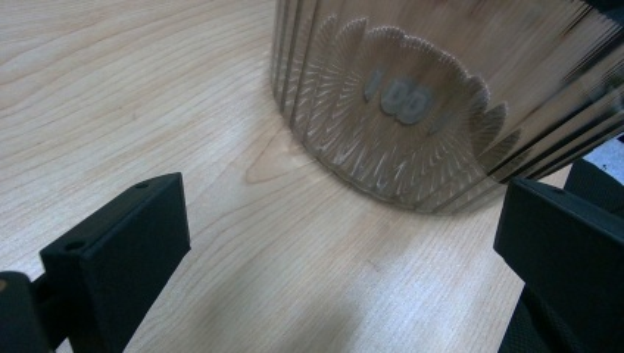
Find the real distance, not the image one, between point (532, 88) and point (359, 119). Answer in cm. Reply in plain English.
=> Measured point to point, point (532, 88) and point (359, 119) are 5.9 cm apart.
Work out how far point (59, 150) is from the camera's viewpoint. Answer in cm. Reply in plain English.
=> From where the picture was taken, point (59, 150) is about 13.3 cm away.
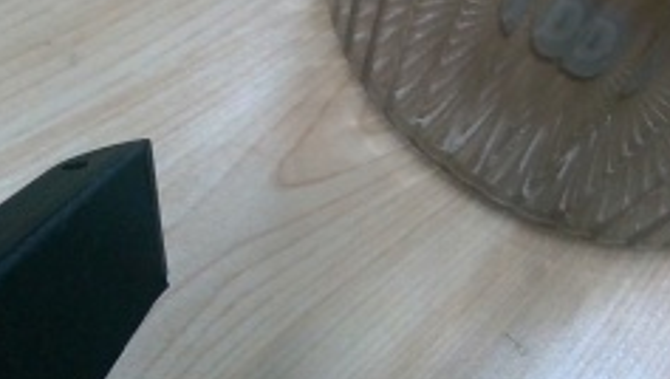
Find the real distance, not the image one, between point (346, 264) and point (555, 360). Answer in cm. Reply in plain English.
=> Measured point to point, point (346, 264) and point (555, 360) are 5.4 cm apart.
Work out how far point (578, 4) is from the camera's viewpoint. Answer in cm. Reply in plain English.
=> From where the picture was taken, point (578, 4) is about 11.0 cm away.
